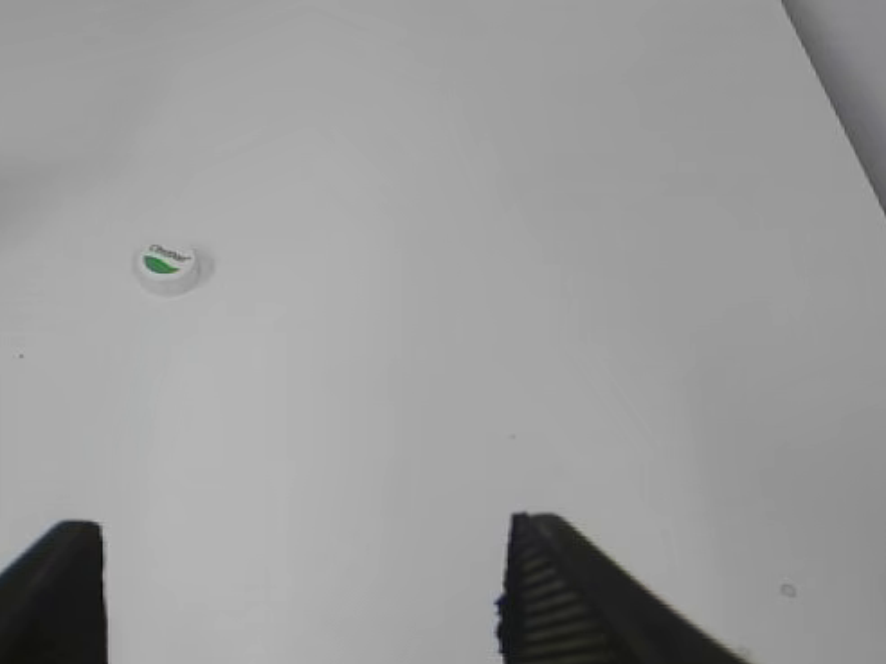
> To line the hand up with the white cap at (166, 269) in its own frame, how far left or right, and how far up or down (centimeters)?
7.1 to the left; 6.2 down
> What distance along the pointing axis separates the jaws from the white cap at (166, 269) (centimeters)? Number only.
37.2
